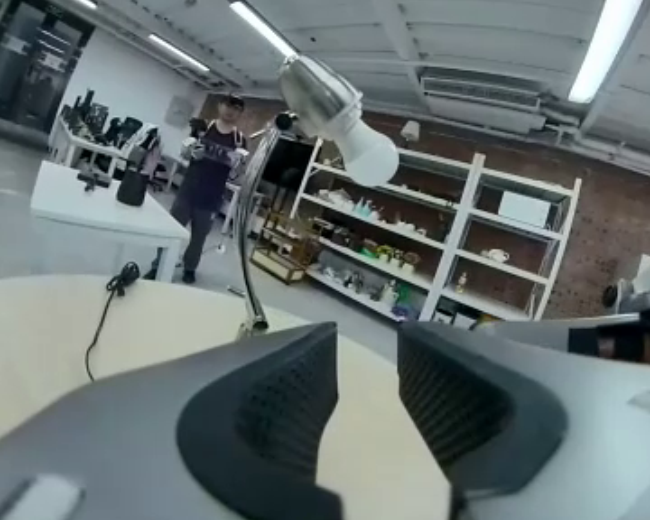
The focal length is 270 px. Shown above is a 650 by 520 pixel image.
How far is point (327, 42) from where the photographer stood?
270.8 centimetres

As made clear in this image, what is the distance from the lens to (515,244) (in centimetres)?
267.3

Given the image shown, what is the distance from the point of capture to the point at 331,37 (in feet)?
8.373

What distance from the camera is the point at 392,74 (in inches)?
116.21

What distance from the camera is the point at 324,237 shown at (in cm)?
348.2

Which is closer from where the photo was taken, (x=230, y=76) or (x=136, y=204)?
(x=136, y=204)

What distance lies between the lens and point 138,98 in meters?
4.173

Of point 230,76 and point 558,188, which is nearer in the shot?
point 558,188

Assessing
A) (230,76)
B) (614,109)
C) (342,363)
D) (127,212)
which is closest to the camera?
(342,363)

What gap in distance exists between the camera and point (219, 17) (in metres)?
2.707

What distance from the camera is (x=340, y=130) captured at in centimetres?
20.6

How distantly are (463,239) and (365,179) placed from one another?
3043 mm

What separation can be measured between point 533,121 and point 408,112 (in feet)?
5.518

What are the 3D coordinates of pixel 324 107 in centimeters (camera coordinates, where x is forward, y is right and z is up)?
(19.1, -0.3, 11.8)

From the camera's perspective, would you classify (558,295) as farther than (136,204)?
Yes

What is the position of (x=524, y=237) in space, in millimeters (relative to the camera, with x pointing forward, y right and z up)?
(2611, 2241, 159)

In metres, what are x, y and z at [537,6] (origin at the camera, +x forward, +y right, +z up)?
(1.010, 1.469, 1.712)

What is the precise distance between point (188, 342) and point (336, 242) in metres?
2.750

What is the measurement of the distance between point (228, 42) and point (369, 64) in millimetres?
2471

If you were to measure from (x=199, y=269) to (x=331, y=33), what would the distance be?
3.025 meters

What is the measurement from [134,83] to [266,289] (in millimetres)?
4685

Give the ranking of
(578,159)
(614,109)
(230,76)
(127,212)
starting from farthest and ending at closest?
(230,76), (578,159), (614,109), (127,212)

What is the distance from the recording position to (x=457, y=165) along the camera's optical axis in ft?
7.882
